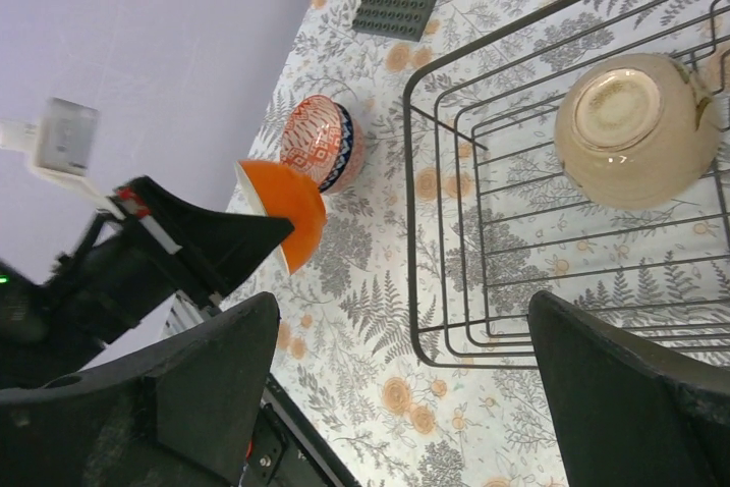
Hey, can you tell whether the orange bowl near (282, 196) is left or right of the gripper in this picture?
left
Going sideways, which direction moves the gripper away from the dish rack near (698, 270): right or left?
left
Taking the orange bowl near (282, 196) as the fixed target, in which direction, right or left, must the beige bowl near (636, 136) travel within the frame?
left
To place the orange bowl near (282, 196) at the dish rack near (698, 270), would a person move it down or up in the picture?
down
